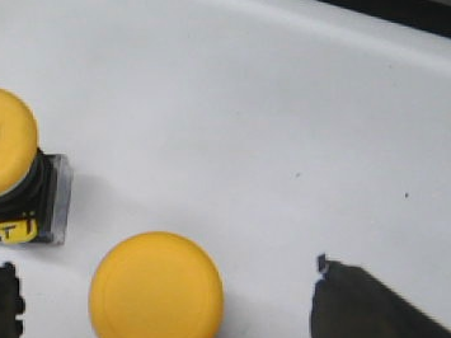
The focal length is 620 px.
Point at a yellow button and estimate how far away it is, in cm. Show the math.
Location: (158, 295)
Edge pixels: (89, 302), (222, 302)
Size in the image = 222 - 89 = 133 px
Actual size ≈ 3.7 cm
Distance from the camera = focal length * actual size / size in the image = 620 * 3.7 / 133 = 17.2 cm
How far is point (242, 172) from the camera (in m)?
0.265
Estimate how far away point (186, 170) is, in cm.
26.7
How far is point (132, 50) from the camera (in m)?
0.290
